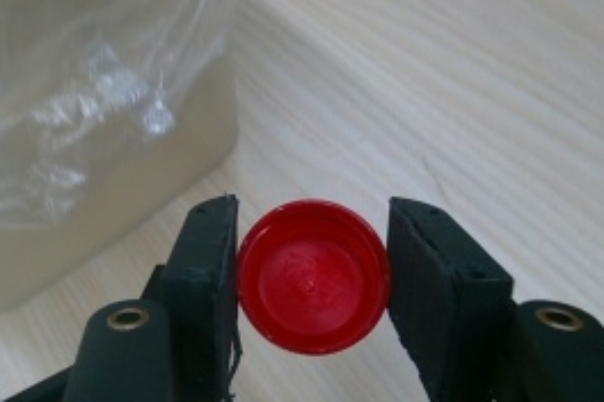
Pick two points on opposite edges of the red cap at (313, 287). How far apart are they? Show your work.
Actual span ≈ 2.8 cm
Endpoints: (313, 199), (313, 355)
Apparent span = 355 - 199 = 156 px
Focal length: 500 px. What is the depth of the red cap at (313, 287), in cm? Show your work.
Depth = focal length · actual span / apparent span = 500 · 2.8 / 156 = 9.0 cm
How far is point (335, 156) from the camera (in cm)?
21.5
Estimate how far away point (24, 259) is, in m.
0.168
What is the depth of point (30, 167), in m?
0.122
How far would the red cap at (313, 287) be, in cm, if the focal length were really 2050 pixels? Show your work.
Depth = focal length · actual span / apparent span = 2050 · 2.8 / 156 = 36.8 cm
